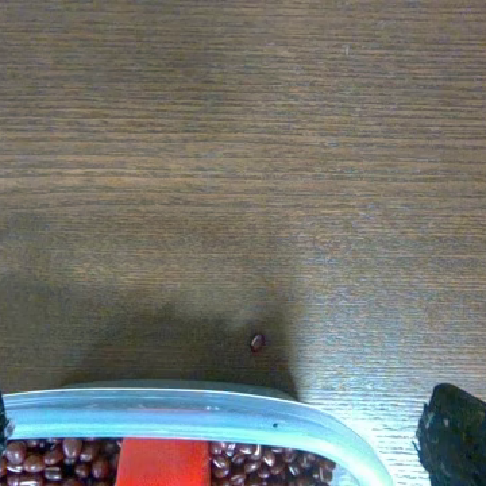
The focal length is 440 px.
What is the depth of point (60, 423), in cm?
13.1
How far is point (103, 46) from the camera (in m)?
0.20
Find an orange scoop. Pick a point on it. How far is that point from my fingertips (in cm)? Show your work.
Where the fingertips would meet: pixel (217, 403), depth ≈ 9.5 cm
Orange scoop: pixel (161, 461), depth ≈ 14.8 cm
Ahead = object depth − fingertip depth = 14.8 − 9.5 = 5.3 cm
Right of the fingertips ≈ -1.9 cm
Down from the fingertips ≈ 4.0 cm
Distance = √(ahead² + right² + down²) = √(5.3² + (-1.9)² + 4.0²) = 6.9 cm
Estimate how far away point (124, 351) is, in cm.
20.3
